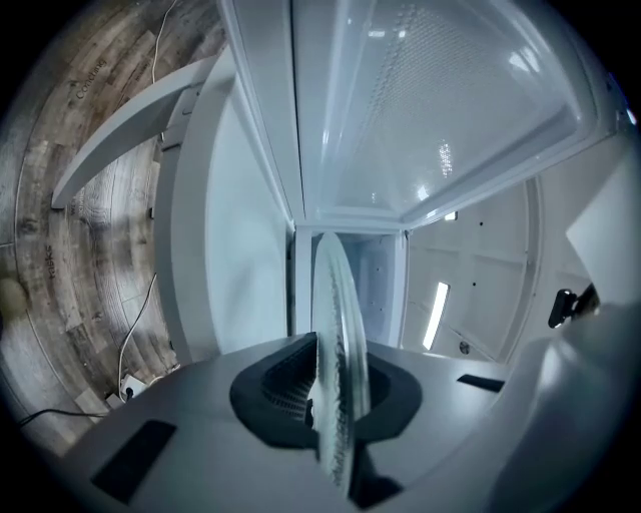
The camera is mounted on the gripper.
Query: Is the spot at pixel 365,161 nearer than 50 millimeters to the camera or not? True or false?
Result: false
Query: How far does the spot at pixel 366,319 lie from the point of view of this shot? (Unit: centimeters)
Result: Estimated at 46.3 centimeters.
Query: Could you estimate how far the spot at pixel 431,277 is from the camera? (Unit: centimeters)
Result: The depth is 319.8 centimeters.
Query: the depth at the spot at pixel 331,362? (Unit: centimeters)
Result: It's about 9.1 centimeters away.
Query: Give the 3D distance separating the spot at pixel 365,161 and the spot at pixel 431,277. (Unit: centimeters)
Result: Straight line: 407.2 centimeters.
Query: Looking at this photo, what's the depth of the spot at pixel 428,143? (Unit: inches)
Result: Its depth is about 3.2 inches.
